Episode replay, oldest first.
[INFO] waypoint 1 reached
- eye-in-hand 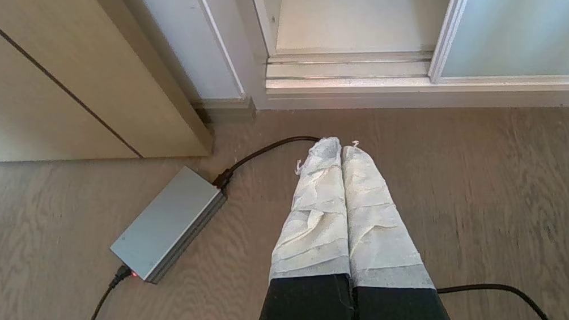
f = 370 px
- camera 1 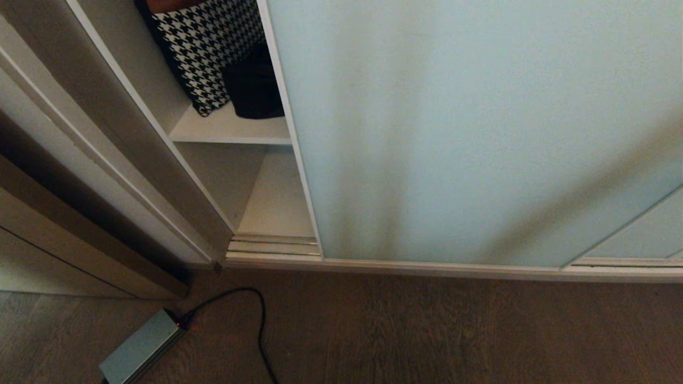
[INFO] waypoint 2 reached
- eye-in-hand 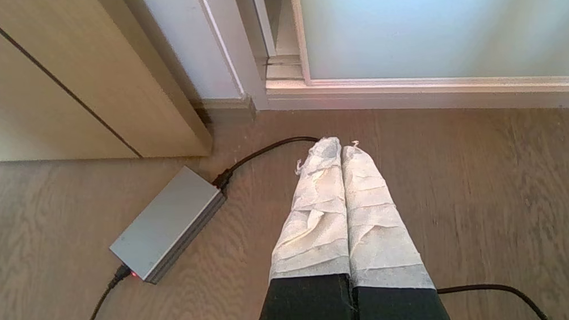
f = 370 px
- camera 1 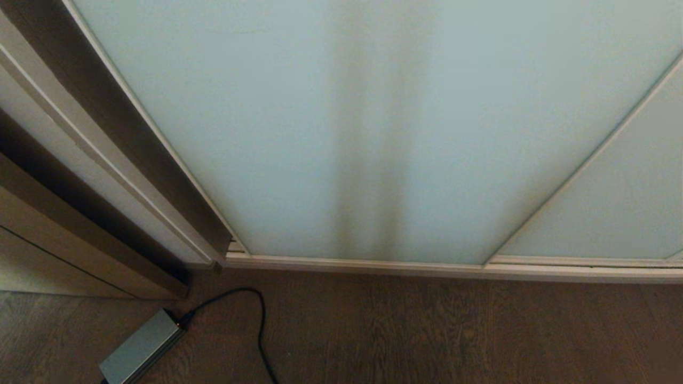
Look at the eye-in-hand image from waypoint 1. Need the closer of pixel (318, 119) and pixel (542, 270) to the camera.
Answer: pixel (542, 270)
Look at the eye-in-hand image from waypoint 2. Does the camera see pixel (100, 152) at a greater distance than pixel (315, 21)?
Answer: yes
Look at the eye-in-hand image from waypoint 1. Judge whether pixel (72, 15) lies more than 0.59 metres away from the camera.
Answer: no
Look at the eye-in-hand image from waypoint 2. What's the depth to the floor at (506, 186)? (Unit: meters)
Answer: 0.715 metres
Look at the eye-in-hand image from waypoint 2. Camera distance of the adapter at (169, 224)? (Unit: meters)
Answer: 0.699 metres
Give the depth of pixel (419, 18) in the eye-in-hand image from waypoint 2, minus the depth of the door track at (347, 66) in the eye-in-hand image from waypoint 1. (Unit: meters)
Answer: -0.185 metres
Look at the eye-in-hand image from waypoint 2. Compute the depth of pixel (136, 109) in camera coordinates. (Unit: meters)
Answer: 0.636 metres
